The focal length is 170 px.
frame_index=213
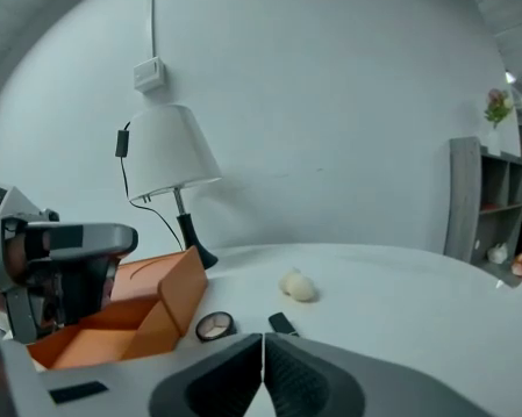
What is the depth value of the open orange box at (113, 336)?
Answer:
roughly 177 millimeters
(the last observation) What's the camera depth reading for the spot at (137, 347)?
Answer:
roughly 114 millimeters
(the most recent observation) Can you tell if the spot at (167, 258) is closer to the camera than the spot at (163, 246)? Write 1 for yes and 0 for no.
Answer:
1
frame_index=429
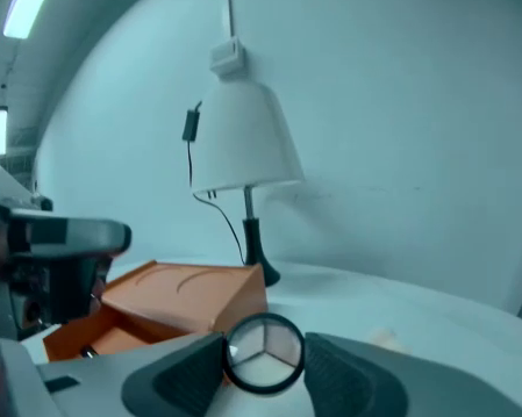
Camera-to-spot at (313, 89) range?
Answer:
roughly 396 millimeters
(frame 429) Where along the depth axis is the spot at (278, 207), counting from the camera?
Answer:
roughly 458 millimeters
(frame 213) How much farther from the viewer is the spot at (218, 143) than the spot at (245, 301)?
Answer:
roughly 258 millimeters
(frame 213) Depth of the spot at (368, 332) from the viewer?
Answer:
roughly 145 millimeters
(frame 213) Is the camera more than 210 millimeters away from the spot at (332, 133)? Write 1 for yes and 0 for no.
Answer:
1
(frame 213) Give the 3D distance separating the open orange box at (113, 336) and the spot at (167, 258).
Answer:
roughly 165 millimeters
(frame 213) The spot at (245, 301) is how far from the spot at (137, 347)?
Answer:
roughly 162 millimeters
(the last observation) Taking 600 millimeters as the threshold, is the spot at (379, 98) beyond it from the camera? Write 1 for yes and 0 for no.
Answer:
0
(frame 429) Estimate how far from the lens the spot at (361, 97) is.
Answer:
roughly 360 millimeters
